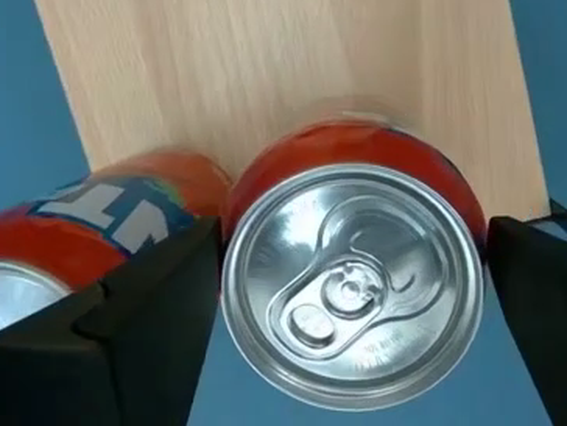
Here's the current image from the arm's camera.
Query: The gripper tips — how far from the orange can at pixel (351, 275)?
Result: 0.008 m
